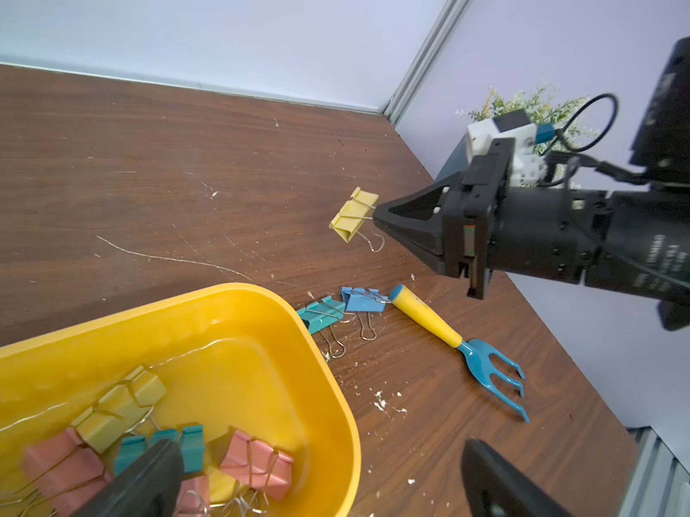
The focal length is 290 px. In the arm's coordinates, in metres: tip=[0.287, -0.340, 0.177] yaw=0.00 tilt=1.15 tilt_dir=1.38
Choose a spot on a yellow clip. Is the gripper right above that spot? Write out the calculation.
Yellow clip: pixel (352, 214)
Spot straight below the gripper: (236, 479)
Offset right in the picture ≈ 0.069 m
Offset up in the picture ≈ 0.206 m
Picture right, in the arm's axes = (cos(yaw), sin(yaw)) = (cos(0.00), sin(0.00)) = (1.000, 0.000)
Picture up, in the arm's axes = (-sin(yaw), cos(yaw)) = (0.000, 1.000)
Move = offset right * picture right + offset up * picture up = 0.069 * (1.000, 0.000) + 0.206 * (0.000, 1.000) = (0.069, 0.206) m
Goal = tip + move = (0.287, -0.340) + (0.069, 0.206) = (0.356, -0.134) m
Distance to move = sqrt(0.069^2 + 0.206^2) = 0.217 m
Lined up (within 0.02 m)? 0.217 >= 0.02, so no
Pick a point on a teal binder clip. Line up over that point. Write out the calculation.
Teal binder clip: pixel (321, 313)
Spot straight below the gripper: (236, 479)
Offset right in the picture ≈ 0.064 m
Offset up in the picture ≈ 0.135 m
Picture right, in the arm's axes = (cos(yaw), sin(yaw)) = (cos(0.00), sin(0.00)) = (1.000, 0.000)
Picture up, in the arm's axes = (-sin(yaw), cos(yaw)) = (0.000, 1.000)
Move = offset right * picture right + offset up * picture up = 0.064 * (1.000, 0.000) + 0.135 * (0.000, 1.000) = (0.064, 0.135) m
Goal = tip + move = (0.287, -0.340) + (0.064, 0.135) = (0.351, -0.205) m
Distance to move = sqrt(0.064^2 + 0.135^2) = 0.149 m
Lined up already (within 0.02 m)? 0.149 >= 0.02, so no
